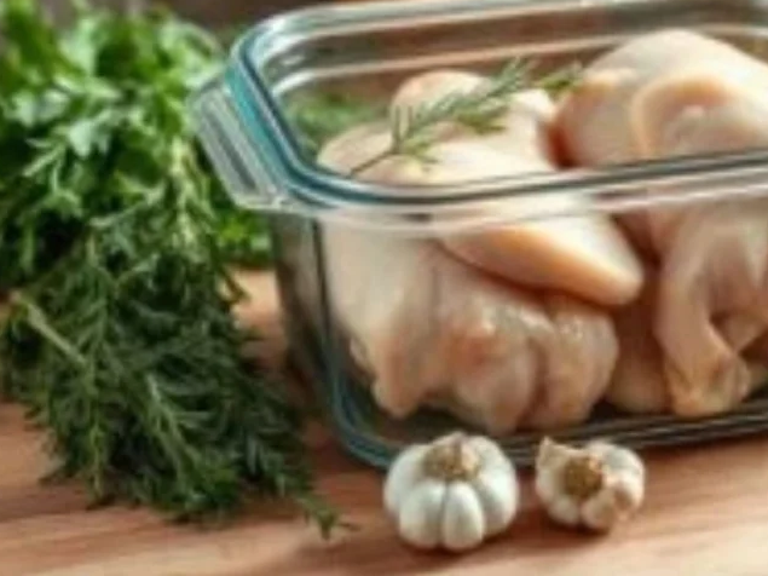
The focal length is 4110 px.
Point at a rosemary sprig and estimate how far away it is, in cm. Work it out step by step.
Location: (467, 111)
Endpoints: (353, 168), (576, 64)
Size in pixels = √((576 − 353)² + (168 − 64)²) = 246 px
Real size ≈ 7.9 cm
Depth = focal length × real size ÷ size in pixels = 4110 × 7.9 ÷ 246 = 132.0 cm
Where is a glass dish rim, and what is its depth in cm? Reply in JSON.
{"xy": [618, 176], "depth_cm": 127.7}
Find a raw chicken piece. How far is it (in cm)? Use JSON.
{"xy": [735, 236], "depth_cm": 128.2}
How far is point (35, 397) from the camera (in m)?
1.332
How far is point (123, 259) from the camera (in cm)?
134.7
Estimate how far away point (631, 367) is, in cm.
130.3
